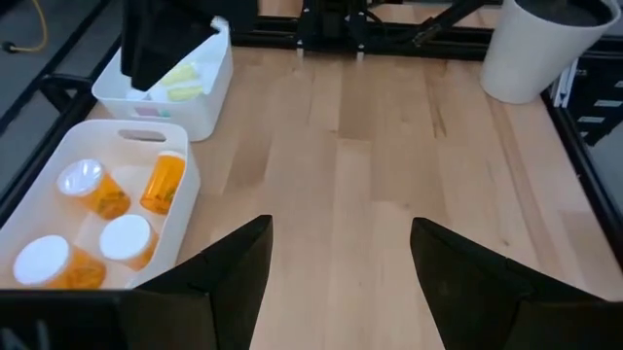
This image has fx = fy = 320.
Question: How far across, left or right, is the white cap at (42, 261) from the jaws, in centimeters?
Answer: left 26 cm

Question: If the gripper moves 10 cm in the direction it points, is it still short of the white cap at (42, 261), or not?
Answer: yes

